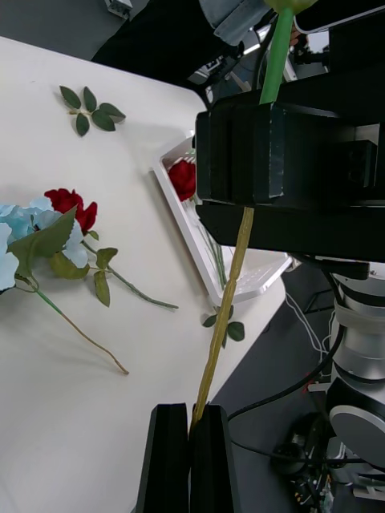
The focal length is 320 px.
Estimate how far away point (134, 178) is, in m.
0.64
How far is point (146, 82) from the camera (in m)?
0.79
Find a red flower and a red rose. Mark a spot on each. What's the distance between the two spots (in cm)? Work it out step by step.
Red flower: pixel (60, 200), depth ~ 42.3 cm
Red rose: pixel (182, 177), depth ~ 68.0 cm
Difference across the image ~ 18.4 cm
Depth difference = 68.0 - 42.3 = 25.7 cm
Straight-line distance = sqrt(difference across the image**2 + depth difference**2) = sqrt(18.4**2 + 25.7**2) = 31.6 cm
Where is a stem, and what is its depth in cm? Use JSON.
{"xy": [131, 287], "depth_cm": 54.4}
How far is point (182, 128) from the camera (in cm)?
86.1
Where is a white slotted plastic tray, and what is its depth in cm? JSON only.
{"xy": [258, 271], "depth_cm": 80.9}
